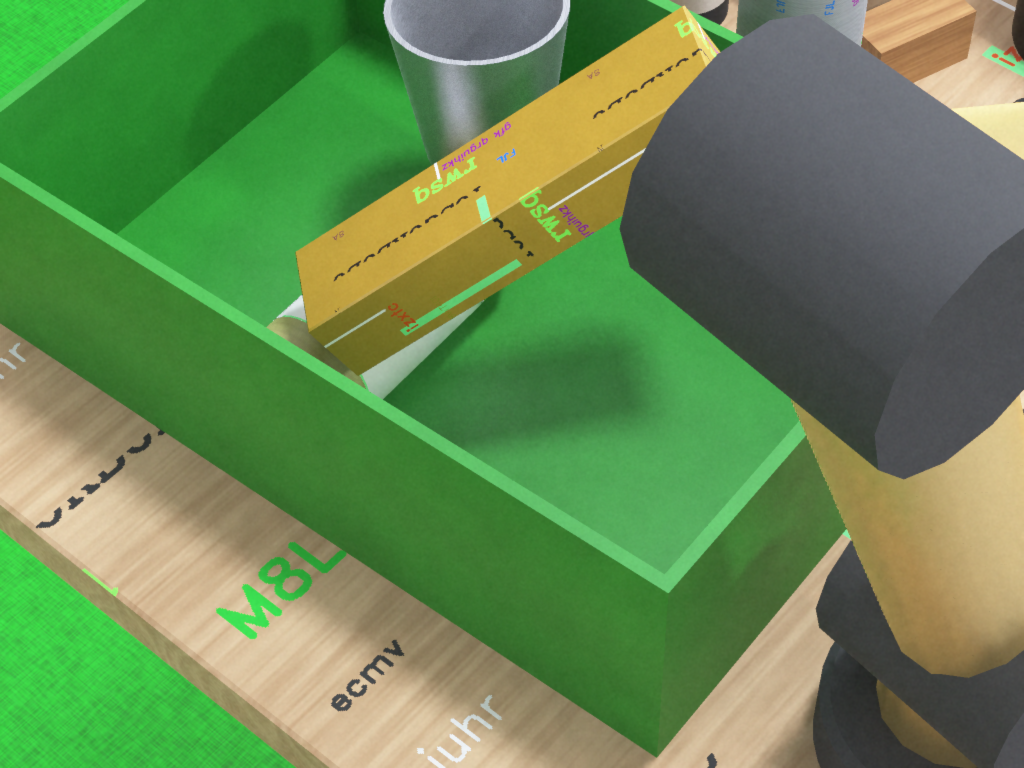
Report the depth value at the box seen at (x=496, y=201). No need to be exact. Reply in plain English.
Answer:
I'd say 87 cm.
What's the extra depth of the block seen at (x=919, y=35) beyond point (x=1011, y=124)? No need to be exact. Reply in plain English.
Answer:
53 cm behind.
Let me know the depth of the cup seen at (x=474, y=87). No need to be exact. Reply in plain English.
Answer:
Somewhere near 95 cm.
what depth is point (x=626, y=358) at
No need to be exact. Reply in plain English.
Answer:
The depth is 101 cm.
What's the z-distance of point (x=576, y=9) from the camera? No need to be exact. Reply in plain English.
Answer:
102 cm, roughly.
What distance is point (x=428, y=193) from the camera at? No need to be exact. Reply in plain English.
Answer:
Somewhere near 90 cm.
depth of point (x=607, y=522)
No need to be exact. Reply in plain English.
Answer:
Around 95 cm.
